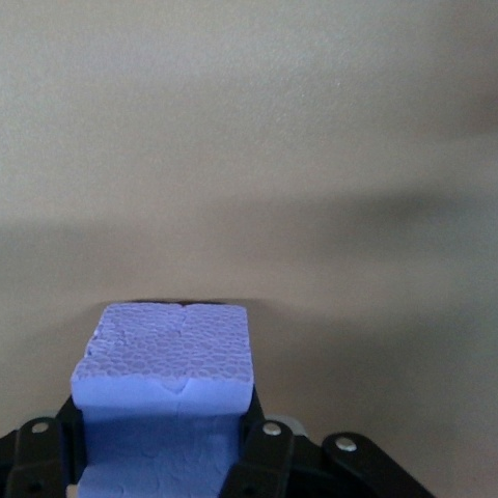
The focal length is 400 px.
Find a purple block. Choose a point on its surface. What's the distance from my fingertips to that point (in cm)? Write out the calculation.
Where the fingertips would meet: pixel (167, 405), depth ≈ 16.4 cm
Purple block: pixel (163, 379), depth ≈ 11.4 cm
Ahead = object depth - fingertip depth = 11.4 - 16.4 = -5.0 cm
Right of the fingertips ≈ 0.2 cm
Down from the fingertips ≈ -2.7 cm
Total distance = √(ahead² + right² + down²) = √((-5.0)² + 0.2² + (-2.7)²) = 5.7 cm
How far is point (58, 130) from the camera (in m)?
0.165
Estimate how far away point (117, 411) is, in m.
0.117
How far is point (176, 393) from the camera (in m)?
0.115
